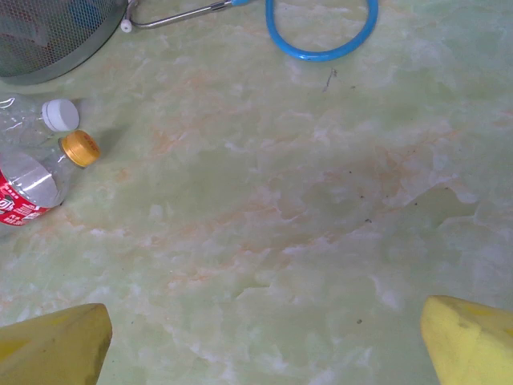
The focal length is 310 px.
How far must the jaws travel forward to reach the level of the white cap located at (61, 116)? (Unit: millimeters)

240

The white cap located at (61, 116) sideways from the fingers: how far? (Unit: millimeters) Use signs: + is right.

-197

